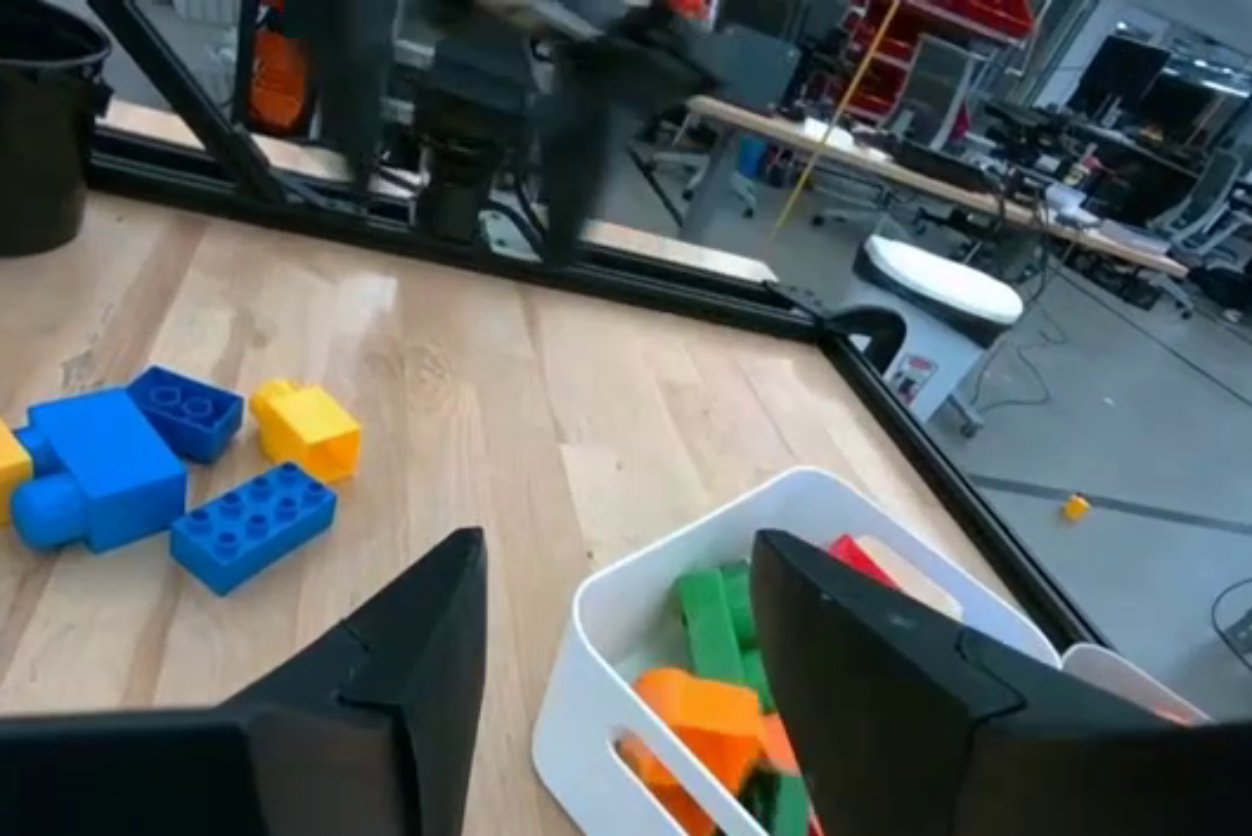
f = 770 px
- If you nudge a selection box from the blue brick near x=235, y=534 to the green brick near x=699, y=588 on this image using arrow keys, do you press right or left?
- right
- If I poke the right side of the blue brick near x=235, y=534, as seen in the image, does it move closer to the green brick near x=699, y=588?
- no
